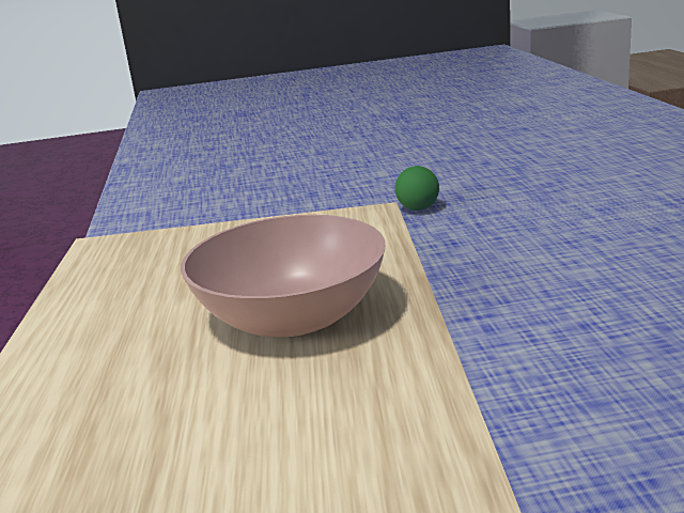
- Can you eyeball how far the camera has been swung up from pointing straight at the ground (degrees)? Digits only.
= 67
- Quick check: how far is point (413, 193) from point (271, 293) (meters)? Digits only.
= 0.194
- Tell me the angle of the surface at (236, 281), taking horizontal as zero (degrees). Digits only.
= 48
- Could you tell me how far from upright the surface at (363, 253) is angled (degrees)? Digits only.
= 27
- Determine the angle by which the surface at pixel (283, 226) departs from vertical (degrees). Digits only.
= 17
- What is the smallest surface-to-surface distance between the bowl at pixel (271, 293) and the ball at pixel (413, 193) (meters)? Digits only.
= 0.137
